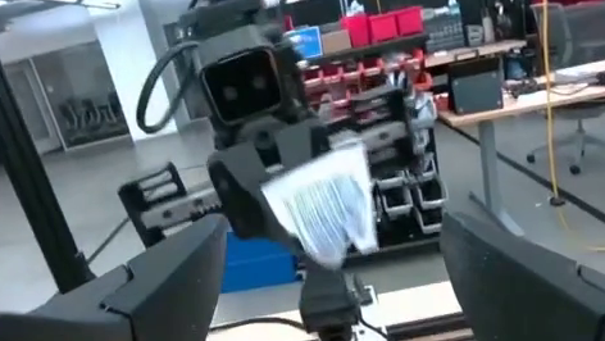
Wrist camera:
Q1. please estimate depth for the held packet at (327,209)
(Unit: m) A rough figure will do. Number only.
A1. 0.2

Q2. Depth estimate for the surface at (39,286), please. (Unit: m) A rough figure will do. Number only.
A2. 2.9

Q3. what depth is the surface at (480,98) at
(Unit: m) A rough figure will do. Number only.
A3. 2.1

